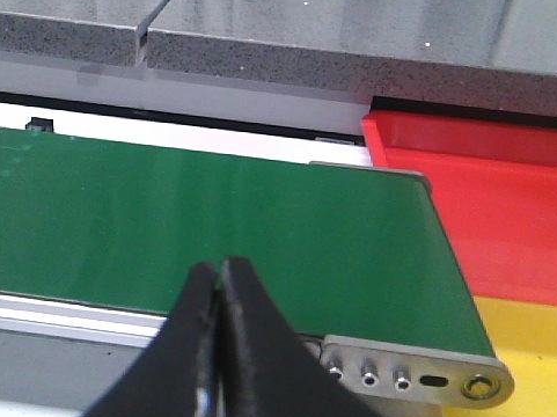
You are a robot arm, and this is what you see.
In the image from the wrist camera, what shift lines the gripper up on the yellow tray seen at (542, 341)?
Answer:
186 mm to the right and 148 mm down in the gripper's frame.
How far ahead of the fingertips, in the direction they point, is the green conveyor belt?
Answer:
The green conveyor belt: 180 mm.
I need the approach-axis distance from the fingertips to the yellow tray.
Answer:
Roughly 169 mm ahead of the tips.
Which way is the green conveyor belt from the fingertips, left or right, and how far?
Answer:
Roughly 101 mm to the left.
